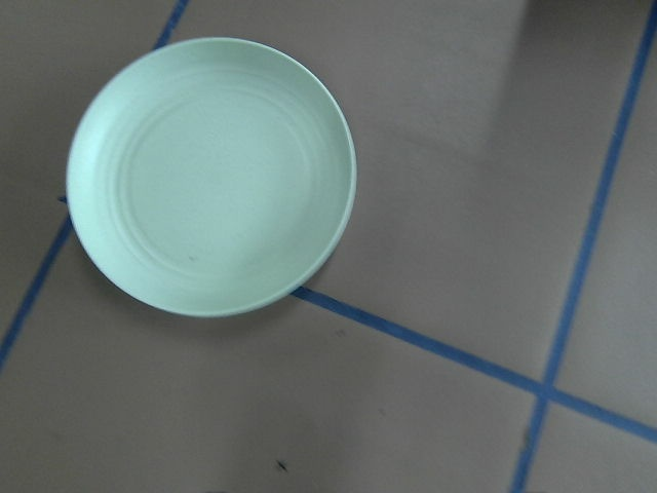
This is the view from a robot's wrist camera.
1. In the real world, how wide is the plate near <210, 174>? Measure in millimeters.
229 millimeters.
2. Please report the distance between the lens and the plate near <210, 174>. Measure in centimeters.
39.6 centimeters.
